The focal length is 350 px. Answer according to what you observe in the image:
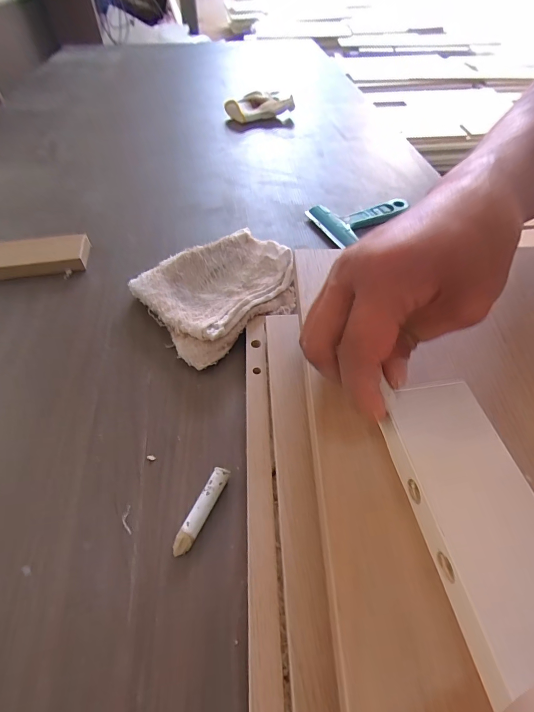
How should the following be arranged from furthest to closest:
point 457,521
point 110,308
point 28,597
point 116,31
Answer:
point 116,31 → point 110,308 → point 28,597 → point 457,521

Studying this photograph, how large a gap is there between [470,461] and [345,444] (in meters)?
0.061

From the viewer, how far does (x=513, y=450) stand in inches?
7.58

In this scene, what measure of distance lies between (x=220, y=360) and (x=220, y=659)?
0.722 feet

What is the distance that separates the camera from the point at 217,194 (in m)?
0.538

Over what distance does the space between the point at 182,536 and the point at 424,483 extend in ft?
0.535

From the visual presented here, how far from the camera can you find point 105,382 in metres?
0.331

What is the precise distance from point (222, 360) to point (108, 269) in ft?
0.703

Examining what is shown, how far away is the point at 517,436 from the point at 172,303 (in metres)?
0.308

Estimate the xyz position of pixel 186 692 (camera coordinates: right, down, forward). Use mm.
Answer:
(-45, 189, 196)

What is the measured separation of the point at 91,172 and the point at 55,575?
1.809 ft

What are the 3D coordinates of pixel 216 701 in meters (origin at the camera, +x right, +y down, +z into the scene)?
(-0.028, 0.193, 0.195)

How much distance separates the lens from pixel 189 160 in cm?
65.0

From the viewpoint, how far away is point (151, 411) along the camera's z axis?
0.307 m

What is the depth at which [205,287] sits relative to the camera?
397mm

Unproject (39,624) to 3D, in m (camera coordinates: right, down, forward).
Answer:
(-0.141, 0.166, 0.216)

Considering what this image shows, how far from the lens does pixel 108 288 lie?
408 mm

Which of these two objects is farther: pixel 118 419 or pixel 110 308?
pixel 110 308

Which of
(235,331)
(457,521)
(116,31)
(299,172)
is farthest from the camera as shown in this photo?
(116,31)

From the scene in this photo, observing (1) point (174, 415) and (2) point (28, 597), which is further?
(1) point (174, 415)

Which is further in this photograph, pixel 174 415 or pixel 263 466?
pixel 174 415

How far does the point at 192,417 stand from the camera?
303 millimetres

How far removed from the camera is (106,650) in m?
0.207
